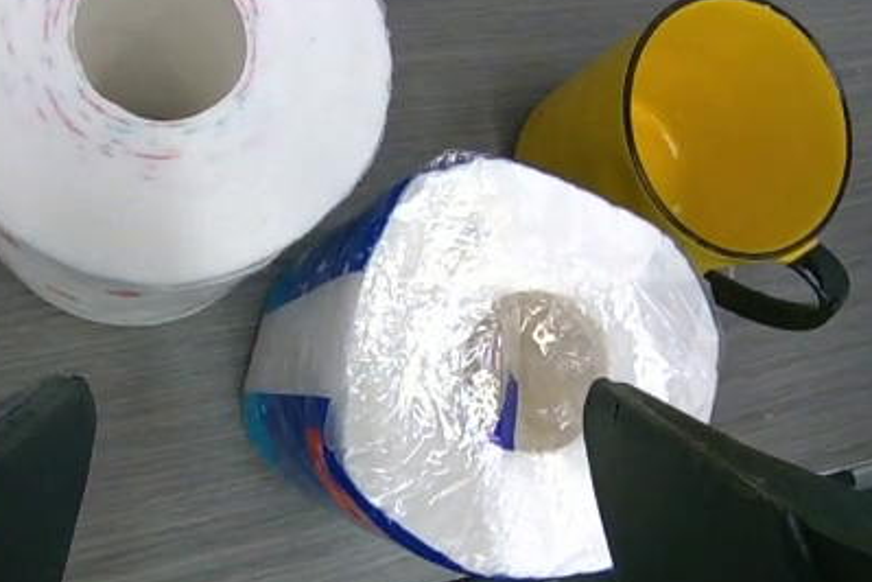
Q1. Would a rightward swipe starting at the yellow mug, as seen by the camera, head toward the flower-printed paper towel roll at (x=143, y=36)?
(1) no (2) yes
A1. 1

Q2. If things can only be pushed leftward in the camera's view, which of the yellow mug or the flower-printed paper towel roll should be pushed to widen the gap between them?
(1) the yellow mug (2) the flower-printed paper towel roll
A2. 2

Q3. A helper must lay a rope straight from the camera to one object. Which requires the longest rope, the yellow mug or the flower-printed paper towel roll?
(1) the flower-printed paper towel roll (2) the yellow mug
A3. 2

